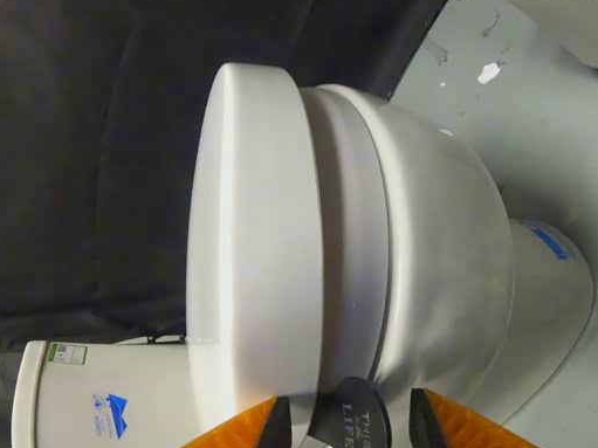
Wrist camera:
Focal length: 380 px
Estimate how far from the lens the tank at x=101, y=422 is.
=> 42.6 centimetres
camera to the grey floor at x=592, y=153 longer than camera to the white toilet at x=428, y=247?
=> Yes
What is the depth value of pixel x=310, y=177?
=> 15.5 centimetres
